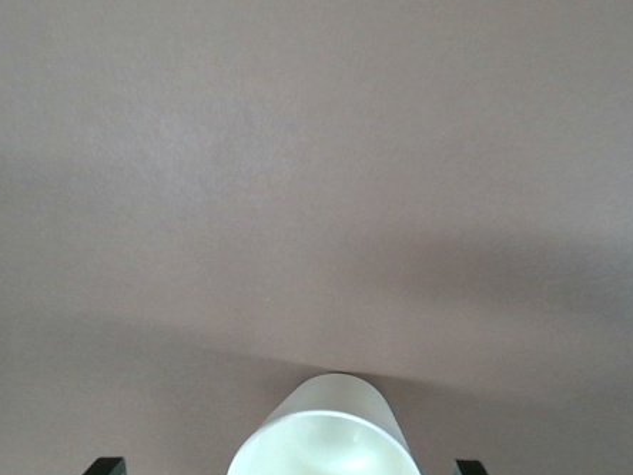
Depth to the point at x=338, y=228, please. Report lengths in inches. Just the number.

10.8

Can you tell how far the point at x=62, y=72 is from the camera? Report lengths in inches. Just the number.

11.1

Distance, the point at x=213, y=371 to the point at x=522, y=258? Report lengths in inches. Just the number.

6.5

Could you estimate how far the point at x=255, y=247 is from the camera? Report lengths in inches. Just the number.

11.0

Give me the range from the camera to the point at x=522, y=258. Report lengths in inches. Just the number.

10.5

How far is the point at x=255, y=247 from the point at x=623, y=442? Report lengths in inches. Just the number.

8.2

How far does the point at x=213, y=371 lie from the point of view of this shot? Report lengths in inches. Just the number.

11.2

